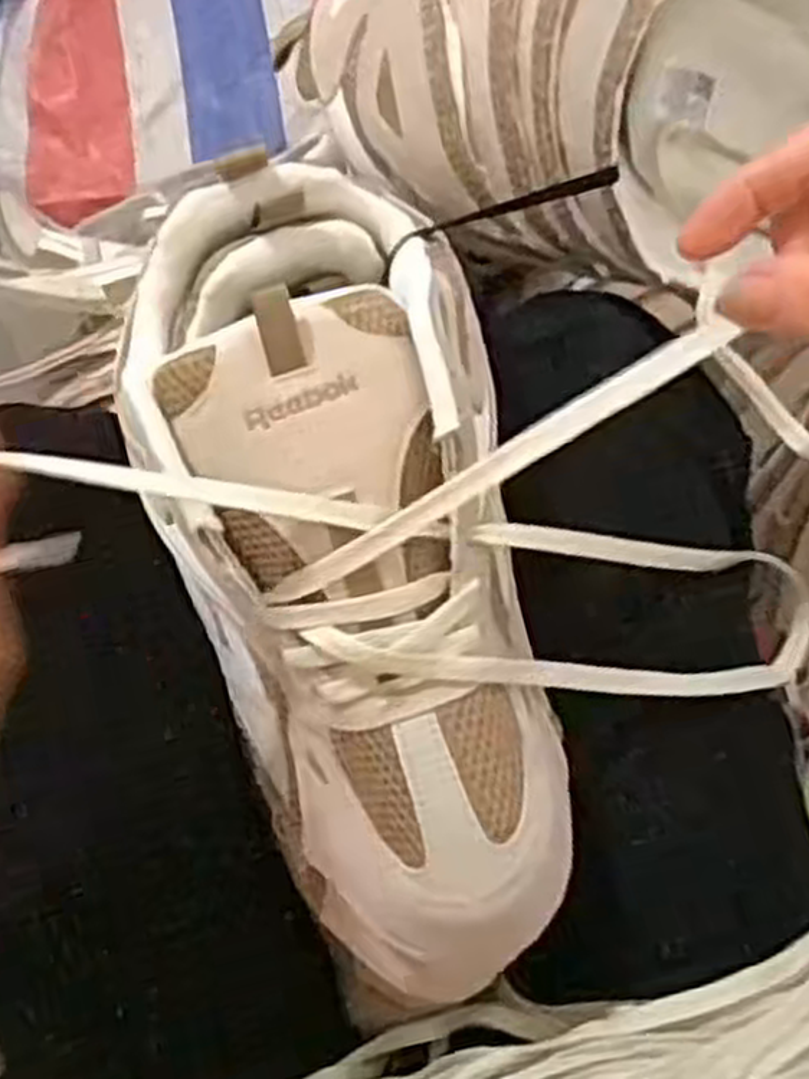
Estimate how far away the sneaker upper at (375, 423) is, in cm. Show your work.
Endpoints: (240, 167), (446, 1007)
Real span ≈ 27.5 cm
Span in the image = sqrt((446 - 240)^2 + (1007 - 167)^2) = 865 px
Focal length ≈ 1100 px
Depth = focal length * real span / span in the image = 1100 * 27.5 / 865 = 35.0 cm
